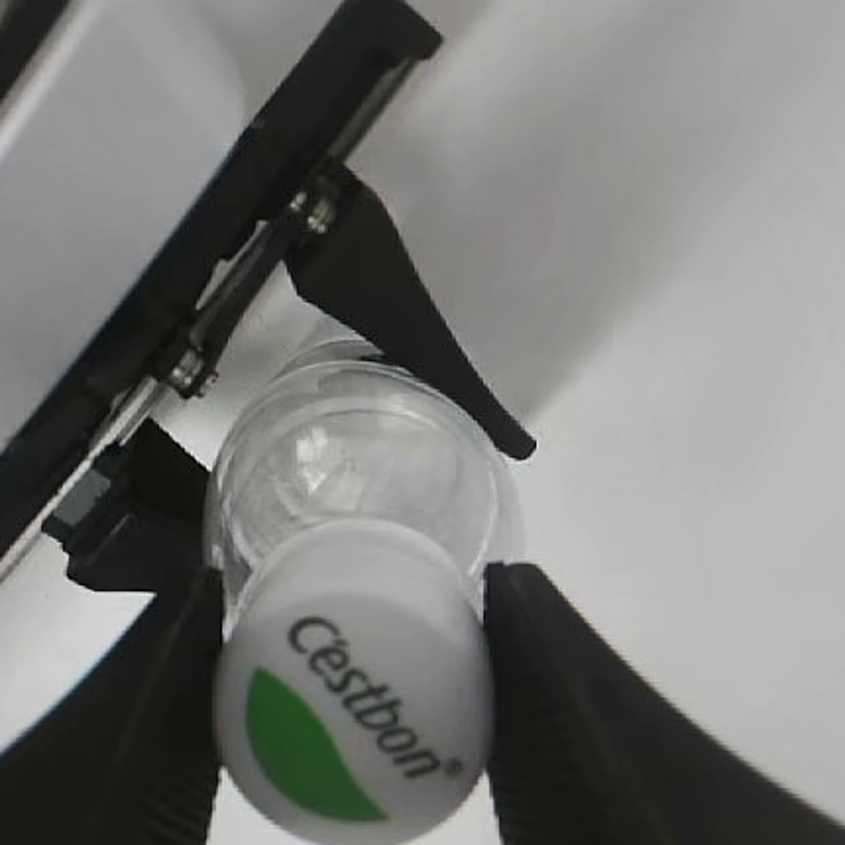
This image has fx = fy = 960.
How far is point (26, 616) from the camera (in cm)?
28.6
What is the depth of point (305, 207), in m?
0.172
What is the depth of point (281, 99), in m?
0.164
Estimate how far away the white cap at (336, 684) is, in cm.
9.9
